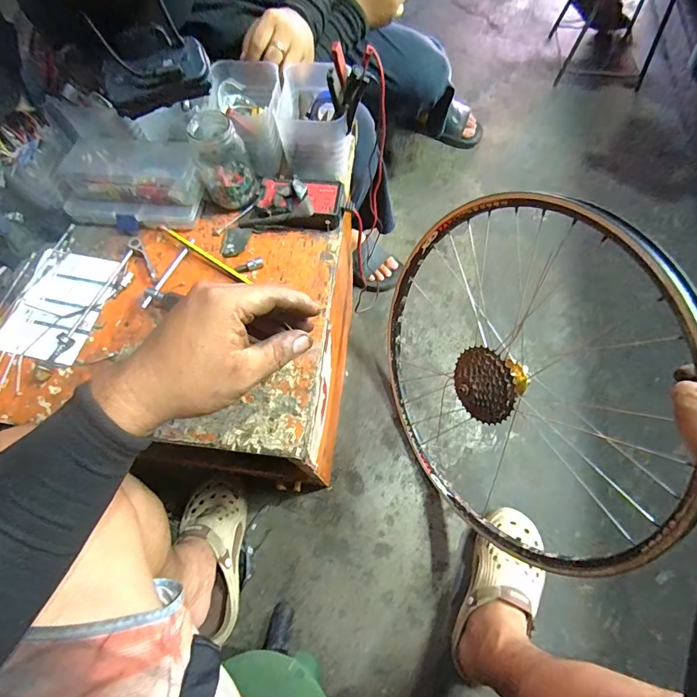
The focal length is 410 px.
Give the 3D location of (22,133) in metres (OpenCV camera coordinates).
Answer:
(-0.383, -0.252, 0.470)

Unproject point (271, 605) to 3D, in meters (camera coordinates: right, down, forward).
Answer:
(-0.147, 0.491, 0.782)

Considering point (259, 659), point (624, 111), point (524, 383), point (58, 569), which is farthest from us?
point (624, 111)

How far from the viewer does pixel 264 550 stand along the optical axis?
817mm

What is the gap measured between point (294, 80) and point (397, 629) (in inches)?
36.01

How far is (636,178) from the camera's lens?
3.779 ft

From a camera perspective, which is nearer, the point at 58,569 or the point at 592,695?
the point at 58,569

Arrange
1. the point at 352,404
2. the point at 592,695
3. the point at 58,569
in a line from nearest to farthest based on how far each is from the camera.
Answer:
the point at 58,569 < the point at 592,695 < the point at 352,404

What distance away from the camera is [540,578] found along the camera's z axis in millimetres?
746

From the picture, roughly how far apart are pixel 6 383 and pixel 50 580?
0.27 m

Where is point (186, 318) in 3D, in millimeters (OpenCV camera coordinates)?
(-112, -21, 280)

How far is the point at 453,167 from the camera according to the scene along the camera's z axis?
119.3cm

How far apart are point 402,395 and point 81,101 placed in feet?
2.37

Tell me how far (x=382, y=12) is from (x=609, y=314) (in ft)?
2.62

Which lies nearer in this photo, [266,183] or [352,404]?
[266,183]

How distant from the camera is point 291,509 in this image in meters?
0.84

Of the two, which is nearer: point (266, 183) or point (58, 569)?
point (58, 569)

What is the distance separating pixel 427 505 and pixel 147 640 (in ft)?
1.93

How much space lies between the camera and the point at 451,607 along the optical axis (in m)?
0.77

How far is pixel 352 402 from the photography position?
92.6cm

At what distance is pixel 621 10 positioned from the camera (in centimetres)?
132.2

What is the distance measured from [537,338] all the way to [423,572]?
57.8 centimetres

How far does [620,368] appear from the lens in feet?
3.09
